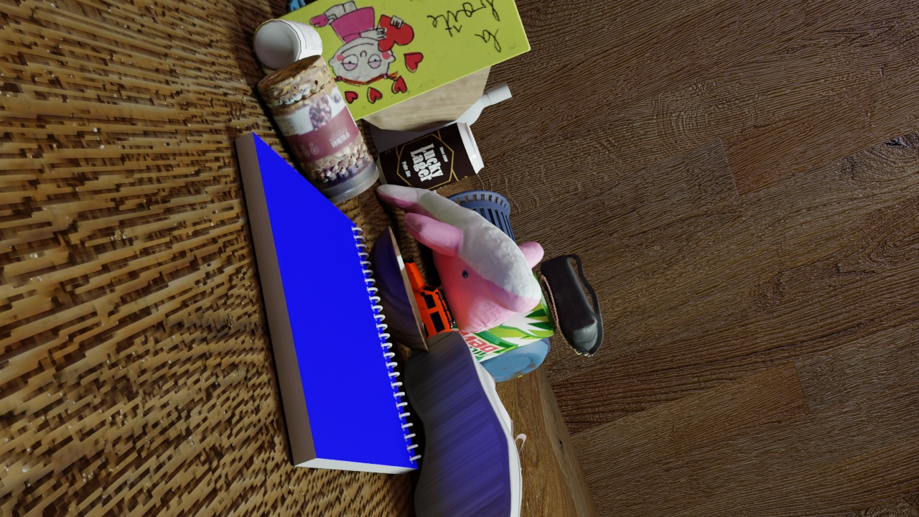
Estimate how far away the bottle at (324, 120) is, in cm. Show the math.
Edges: (286, 66), (352, 198)
Actual size ≈ 11.7 cm
Size in pixels = √((352 − 286)² + (198 − 66)²) = 148 px
Focal length ≈ 660 px
Depth = focal length × actual size ÷ size in pixels = 660 × 11.7 ÷ 148 = 52.2 cm
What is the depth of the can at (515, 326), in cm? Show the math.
Edges: (472, 352), (551, 313)
Actual size ≈ 10.7 cm
Size in pixels = √((551 − 472)² + (352 − 313)²) = 88 px
Depth = focal length × actual size ÷ size in pixels = 660 × 10.7 ÷ 88 = 80.2 cm
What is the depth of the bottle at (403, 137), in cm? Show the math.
Edges: (373, 141), (511, 96)
Actual size ≈ 20.0 cm
Size in pixels = √((511 − 373)² + (141 − 96)²) = 145 px
Depth = focal length × actual size ÷ size in pixels = 660 × 20.0 ÷ 145 = 91.0 cm
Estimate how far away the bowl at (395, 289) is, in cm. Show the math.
Edges: (386, 228), (425, 351)
Actual size ≈ 11.6 cm
Size in pixels = √((425 − 386)² + (351 − 228)²) = 129 px
Depth = focal length × actual size ÷ size in pixels = 660 × 11.6 ÷ 129 = 59.3 cm
